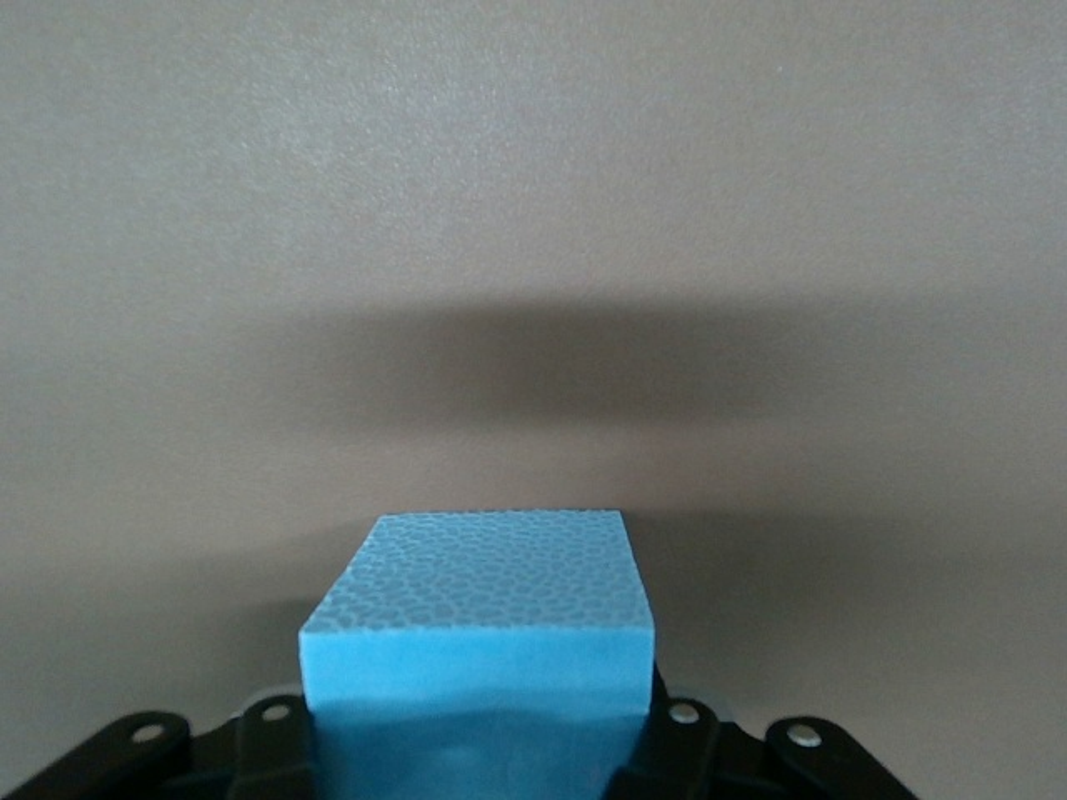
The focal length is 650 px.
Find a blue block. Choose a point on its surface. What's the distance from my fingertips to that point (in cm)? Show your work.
Where the fingertips would meet: at (498, 651), depth ~ 16.4 cm
Blue block: at (475, 654), depth ~ 10.3 cm
Forward = object depth - fingertip depth = 10.3 - 16.4 = -6.1 cm
Right of the fingertips ~ 0.0 cm
Down from the fingertips ~ -2.3 cm
Distance = sqrt(forward**2 + right**2 + down**2) = sqrt((-6.1)**2 + 0.0**2 + (-2.3)**2) = 6.5 cm
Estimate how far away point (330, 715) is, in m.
0.11
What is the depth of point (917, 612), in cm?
17.3
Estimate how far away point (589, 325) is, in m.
0.15
